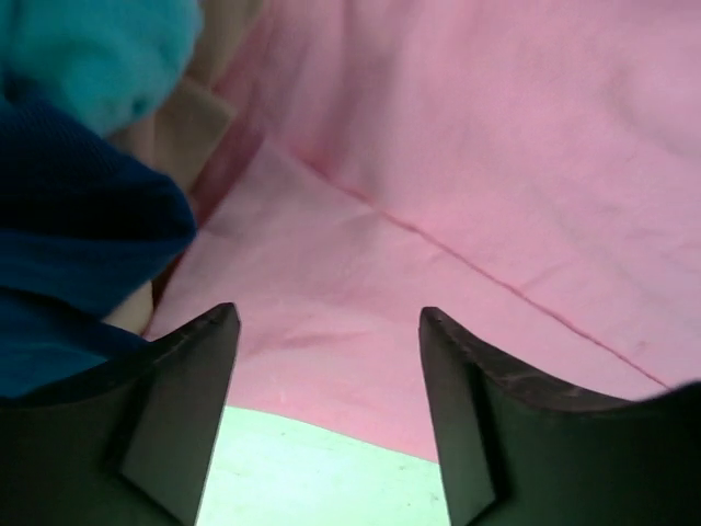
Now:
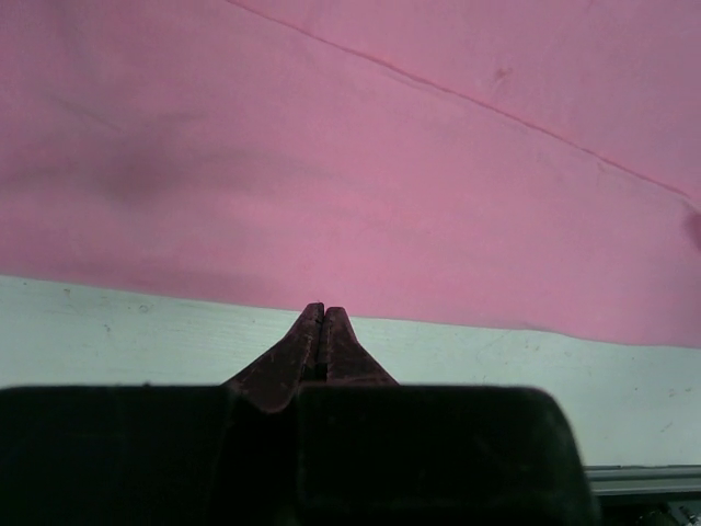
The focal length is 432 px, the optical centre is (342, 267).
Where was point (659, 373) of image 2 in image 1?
out of view
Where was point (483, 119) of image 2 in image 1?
hidden
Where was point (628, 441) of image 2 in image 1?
out of view
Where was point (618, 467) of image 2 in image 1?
out of view
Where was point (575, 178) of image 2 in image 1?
hidden
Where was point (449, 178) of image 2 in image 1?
hidden
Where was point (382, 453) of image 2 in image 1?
on the gripper
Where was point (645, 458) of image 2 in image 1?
out of view
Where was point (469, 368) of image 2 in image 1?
out of view
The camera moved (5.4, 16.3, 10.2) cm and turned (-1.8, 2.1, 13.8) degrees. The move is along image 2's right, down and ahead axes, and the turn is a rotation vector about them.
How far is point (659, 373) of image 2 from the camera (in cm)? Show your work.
In image 1: out of view, so can't triangulate
Estimated depth: about 34.7 cm
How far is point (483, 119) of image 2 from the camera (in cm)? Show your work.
In image 1: hidden, so can't triangulate
Estimated depth: about 20.0 cm
